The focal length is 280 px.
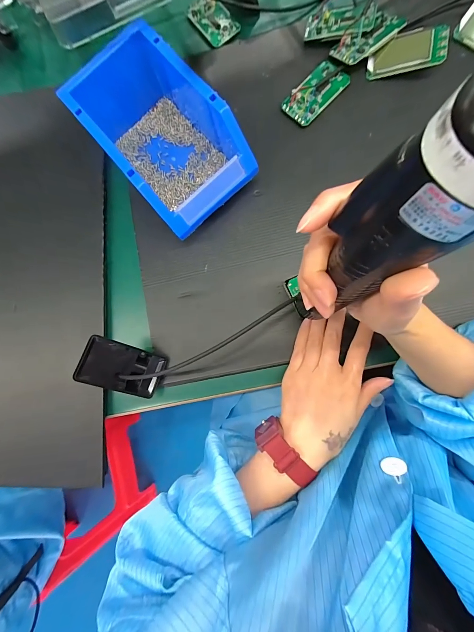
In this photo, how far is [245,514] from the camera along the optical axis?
0.237 meters

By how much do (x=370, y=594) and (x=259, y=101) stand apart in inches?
17.72

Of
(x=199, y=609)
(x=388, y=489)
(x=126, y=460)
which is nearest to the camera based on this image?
(x=199, y=609)

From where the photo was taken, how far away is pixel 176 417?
1.030 meters

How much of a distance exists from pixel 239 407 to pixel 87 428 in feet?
2.245

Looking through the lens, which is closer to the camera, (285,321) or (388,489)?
(388,489)

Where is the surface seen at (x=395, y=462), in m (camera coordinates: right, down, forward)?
(0.139, 0.129, 0.245)

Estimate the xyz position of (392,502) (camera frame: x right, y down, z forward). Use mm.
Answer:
(119, 143, 212)

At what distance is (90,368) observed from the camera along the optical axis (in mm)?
281

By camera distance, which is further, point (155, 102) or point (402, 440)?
point (155, 102)

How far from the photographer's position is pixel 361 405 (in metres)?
0.269

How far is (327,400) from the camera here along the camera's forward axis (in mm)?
257

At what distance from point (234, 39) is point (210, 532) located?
1.835 feet

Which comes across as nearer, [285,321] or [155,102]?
[285,321]

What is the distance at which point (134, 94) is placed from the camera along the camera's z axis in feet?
1.068

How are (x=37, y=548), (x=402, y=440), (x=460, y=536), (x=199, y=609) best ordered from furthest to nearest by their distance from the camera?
(x=37, y=548) → (x=402, y=440) → (x=199, y=609) → (x=460, y=536)

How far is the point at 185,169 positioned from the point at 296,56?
0.193 m

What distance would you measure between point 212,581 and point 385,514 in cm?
13.4

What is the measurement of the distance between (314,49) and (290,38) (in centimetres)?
3.5

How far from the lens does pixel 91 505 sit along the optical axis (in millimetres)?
1148

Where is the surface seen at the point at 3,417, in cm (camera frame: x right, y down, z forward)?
(-59.5, 25.8, 70.7)

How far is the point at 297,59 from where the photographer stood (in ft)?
1.101

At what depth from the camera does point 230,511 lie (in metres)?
0.236
